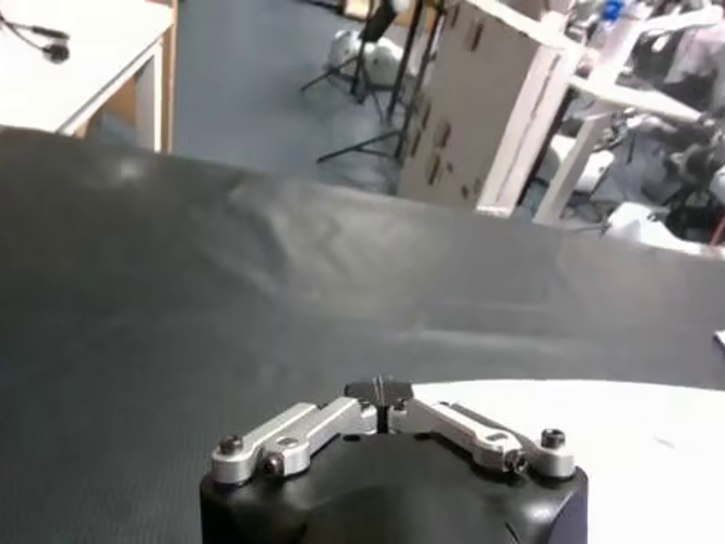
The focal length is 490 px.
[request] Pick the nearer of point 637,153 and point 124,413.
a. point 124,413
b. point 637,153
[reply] a.
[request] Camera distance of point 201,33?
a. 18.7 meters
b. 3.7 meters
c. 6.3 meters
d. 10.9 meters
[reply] b.
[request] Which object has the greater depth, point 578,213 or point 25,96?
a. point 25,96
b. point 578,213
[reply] b.
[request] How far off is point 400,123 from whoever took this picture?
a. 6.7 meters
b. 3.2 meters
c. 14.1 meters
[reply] b.
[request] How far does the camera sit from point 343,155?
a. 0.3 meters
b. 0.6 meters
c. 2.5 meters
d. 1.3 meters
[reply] c.
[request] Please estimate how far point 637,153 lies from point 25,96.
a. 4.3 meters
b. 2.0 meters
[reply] a.
